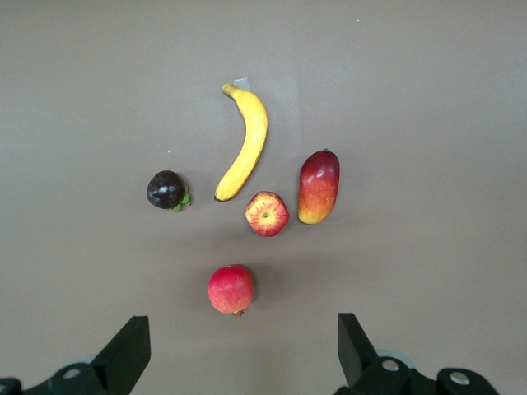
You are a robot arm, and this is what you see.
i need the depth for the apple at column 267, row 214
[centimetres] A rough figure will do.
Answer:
approximately 50 cm
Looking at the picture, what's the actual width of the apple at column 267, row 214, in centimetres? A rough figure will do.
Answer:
approximately 6 cm
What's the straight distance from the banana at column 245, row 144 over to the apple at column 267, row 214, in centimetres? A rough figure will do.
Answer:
approximately 12 cm
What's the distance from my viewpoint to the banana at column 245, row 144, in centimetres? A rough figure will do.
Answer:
approximately 51 cm
